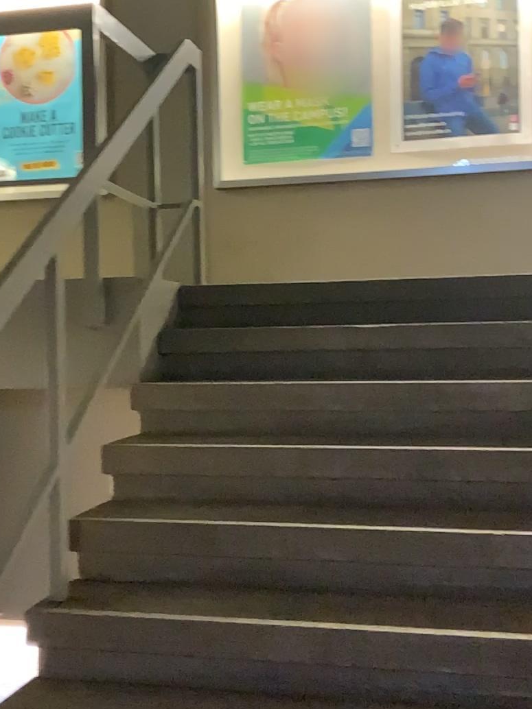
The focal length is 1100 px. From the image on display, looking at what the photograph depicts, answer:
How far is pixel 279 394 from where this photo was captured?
336cm

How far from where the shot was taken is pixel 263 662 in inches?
97.0

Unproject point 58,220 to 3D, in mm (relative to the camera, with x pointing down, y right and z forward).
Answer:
(-342, -528, 2749)

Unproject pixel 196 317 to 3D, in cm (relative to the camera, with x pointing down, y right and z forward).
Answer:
(-13, -24, 379)

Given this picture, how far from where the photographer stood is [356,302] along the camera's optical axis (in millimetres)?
3843

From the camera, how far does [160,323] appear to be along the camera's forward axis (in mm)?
3753

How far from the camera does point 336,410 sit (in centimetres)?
330

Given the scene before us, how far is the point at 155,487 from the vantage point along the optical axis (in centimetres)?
308

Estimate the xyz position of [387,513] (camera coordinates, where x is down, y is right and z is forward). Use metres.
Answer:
(0.41, 0.31, 2.86)

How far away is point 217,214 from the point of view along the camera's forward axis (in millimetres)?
4348

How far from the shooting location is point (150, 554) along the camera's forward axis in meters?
2.80

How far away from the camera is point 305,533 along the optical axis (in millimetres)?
2782
